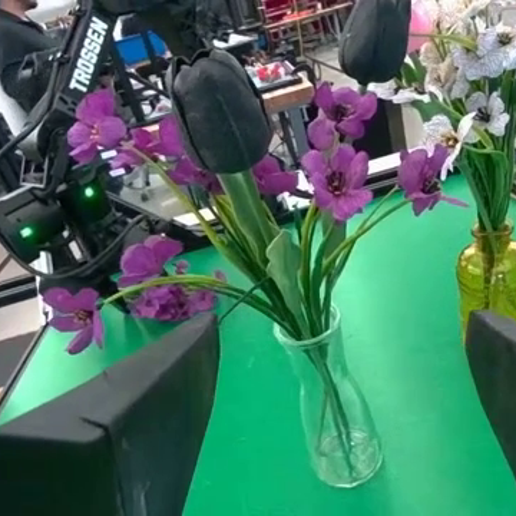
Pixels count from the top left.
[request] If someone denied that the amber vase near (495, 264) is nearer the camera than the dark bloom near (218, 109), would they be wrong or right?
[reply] Right
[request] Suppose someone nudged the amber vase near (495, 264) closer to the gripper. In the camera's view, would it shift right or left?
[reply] Left
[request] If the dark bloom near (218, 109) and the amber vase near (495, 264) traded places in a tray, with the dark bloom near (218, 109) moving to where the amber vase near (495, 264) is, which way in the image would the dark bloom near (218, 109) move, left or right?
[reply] Right
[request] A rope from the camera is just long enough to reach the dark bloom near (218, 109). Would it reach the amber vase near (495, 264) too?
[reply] No
